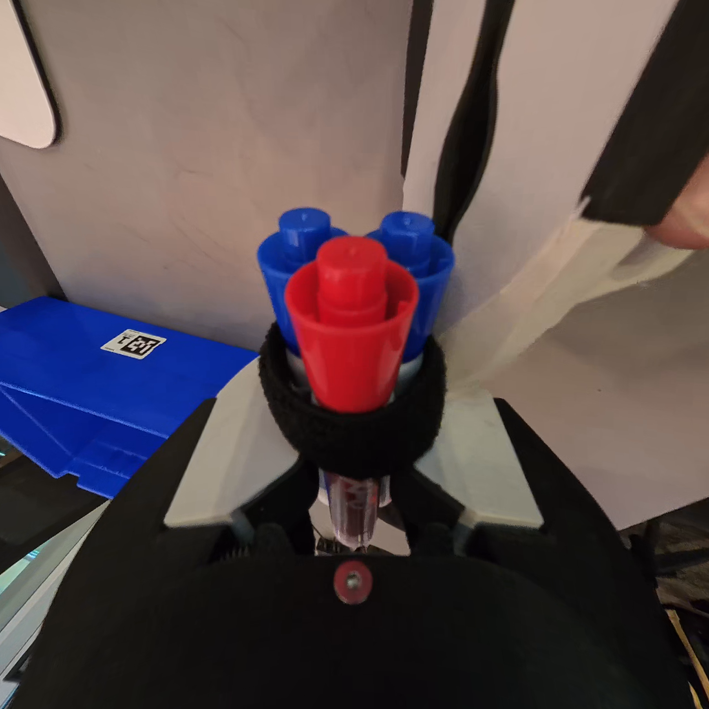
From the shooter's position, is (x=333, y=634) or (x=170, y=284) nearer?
(x=333, y=634)

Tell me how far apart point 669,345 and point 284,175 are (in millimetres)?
233

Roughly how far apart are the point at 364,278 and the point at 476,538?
5.7 centimetres

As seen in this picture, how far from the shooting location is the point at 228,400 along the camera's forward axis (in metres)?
0.093

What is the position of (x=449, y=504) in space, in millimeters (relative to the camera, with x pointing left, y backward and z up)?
(-20, -65, -31)

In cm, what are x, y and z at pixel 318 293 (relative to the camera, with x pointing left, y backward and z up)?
(0.5, -4.6, 0.9)

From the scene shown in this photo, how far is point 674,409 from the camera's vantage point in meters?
0.199

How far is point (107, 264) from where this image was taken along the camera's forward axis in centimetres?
26.5

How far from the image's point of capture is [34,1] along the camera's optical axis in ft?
0.523

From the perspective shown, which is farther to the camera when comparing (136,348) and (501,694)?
(136,348)

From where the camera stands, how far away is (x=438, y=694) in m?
0.039

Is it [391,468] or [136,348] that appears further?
[136,348]

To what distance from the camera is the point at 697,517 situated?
0.946ft

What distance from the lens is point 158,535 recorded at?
6.0 centimetres

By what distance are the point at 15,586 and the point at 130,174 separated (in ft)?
17.992

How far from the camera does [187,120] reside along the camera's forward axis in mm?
174

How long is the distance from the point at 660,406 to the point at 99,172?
39.3cm

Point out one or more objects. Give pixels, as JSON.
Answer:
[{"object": "black band", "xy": [352, 433]}]
